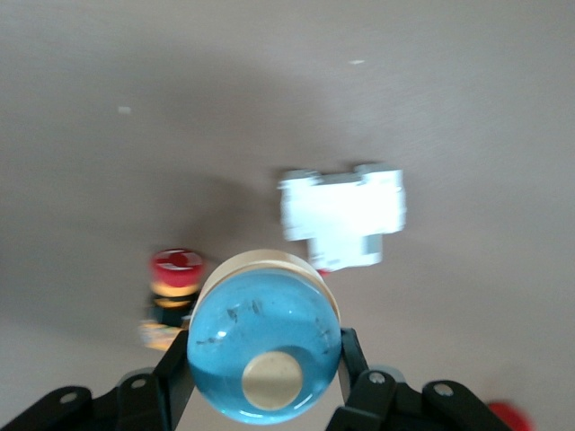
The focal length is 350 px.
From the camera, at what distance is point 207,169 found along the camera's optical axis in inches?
10.25

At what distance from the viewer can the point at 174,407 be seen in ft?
0.401

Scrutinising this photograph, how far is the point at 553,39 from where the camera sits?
0.754 feet

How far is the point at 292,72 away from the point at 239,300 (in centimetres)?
17.7

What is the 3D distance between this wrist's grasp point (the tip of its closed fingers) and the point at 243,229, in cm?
12.4

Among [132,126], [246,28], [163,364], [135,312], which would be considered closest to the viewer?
[163,364]

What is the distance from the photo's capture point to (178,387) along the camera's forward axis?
12.5 centimetres

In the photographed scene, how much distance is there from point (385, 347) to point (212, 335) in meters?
0.230

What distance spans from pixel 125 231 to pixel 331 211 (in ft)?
0.542

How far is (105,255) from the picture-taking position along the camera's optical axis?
0.283 metres

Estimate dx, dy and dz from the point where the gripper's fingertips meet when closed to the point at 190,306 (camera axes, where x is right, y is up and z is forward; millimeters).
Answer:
(-67, -11, 108)

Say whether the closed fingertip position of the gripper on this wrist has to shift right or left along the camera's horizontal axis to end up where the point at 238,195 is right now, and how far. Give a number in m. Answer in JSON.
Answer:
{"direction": "left", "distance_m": 0.028}

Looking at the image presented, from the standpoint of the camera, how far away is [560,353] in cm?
30.1

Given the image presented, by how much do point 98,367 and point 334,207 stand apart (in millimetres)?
266

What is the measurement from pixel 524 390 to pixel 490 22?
310mm

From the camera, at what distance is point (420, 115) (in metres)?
0.246

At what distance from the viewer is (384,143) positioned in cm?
25.2

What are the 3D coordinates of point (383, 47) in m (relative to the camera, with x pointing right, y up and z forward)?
(0.063, 0.115, 0.233)

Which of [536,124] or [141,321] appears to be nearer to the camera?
[536,124]

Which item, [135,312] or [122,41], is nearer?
[122,41]

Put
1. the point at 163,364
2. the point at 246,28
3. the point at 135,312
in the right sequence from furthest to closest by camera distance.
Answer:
the point at 135,312 > the point at 246,28 > the point at 163,364

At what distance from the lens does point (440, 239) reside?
273 millimetres

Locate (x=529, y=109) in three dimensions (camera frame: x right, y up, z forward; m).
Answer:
(0.170, 0.076, 0.243)

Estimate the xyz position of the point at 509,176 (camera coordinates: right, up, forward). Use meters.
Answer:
(0.164, 0.030, 0.257)

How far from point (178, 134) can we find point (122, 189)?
6.3cm

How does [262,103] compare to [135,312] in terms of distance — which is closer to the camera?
[262,103]

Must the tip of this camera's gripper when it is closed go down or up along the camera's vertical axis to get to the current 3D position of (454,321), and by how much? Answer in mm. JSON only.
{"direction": "down", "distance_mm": 30}
